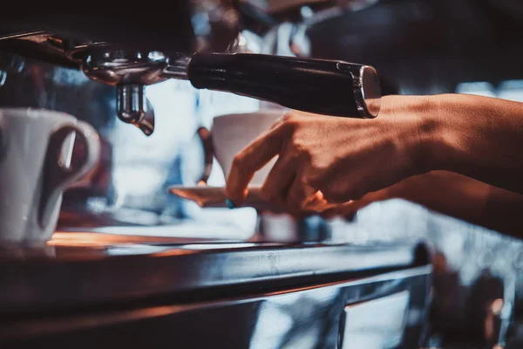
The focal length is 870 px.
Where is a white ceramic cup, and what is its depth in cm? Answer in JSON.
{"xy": [236, 140], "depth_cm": 72.7}
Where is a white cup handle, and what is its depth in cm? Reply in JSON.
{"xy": [61, 173], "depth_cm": 58.4}
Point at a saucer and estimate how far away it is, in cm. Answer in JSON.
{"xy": [220, 197], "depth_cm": 69.5}
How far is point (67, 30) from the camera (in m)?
0.568
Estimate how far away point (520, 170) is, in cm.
64.5
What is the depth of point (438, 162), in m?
0.644
